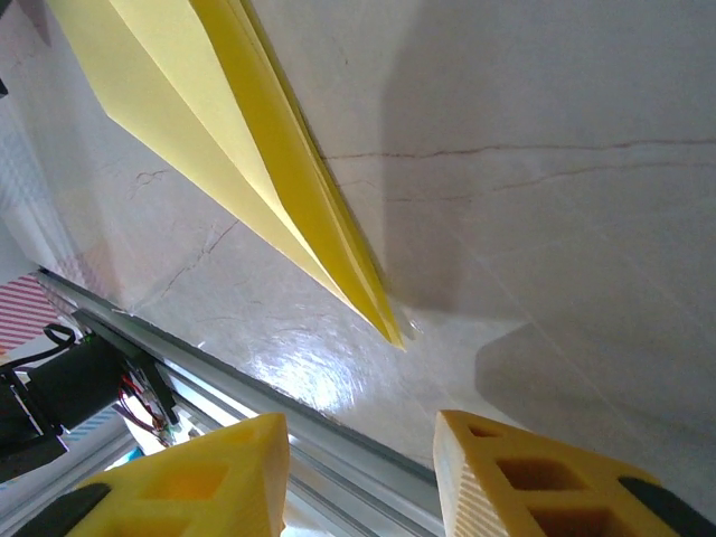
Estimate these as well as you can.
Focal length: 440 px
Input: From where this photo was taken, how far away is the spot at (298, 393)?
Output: The depth is 0.166 m.
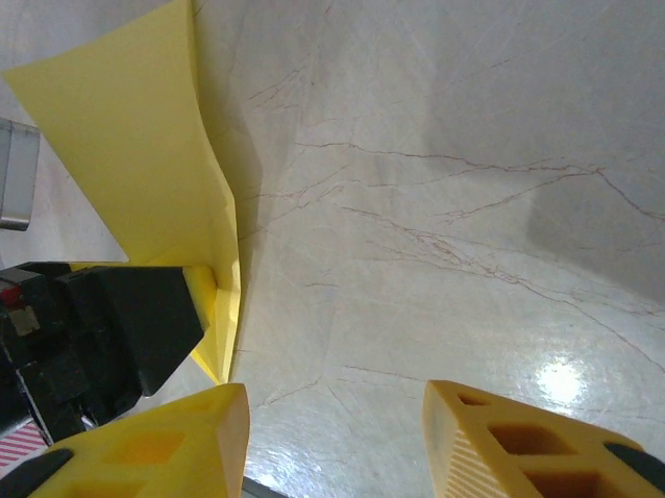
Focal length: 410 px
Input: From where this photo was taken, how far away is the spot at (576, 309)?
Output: The depth is 0.115 m.
